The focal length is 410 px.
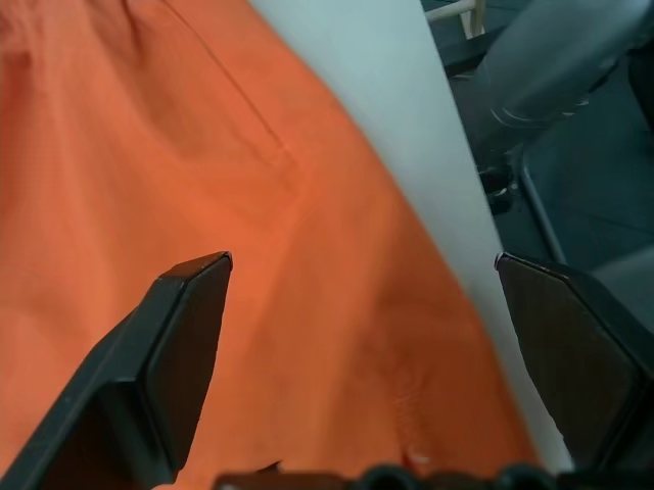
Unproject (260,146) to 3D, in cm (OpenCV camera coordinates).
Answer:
(-2.7, -4.1, 16.9)

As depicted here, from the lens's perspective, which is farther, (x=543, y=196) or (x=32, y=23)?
(x=543, y=196)

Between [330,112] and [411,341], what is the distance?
9.6 cm

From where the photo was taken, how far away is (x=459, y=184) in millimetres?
152

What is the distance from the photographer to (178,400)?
0.070 m

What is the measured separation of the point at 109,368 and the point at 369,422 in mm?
85

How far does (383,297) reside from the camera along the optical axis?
0.132m

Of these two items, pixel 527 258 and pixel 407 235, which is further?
pixel 407 235

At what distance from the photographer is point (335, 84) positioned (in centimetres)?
18.0

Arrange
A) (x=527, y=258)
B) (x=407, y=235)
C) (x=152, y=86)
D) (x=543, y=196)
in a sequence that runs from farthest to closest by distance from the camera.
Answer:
1. (x=543, y=196)
2. (x=152, y=86)
3. (x=407, y=235)
4. (x=527, y=258)

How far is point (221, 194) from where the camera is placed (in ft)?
0.549

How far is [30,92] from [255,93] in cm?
13.2

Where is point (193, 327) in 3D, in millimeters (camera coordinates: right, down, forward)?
(-25, 16, 76)

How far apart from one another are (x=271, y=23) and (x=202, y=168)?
0.084 metres

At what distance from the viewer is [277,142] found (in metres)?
0.166

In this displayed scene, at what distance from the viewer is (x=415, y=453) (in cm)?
11.3

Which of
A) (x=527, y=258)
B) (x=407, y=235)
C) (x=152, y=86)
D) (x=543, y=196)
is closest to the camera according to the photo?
(x=527, y=258)

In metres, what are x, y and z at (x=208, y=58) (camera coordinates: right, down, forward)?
(-0.055, -0.088, 0.189)

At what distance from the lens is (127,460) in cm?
6.2

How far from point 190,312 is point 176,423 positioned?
19 millimetres

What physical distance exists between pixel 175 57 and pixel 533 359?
0.198 metres

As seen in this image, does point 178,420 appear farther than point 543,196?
No

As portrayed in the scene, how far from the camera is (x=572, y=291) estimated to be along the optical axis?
74 millimetres
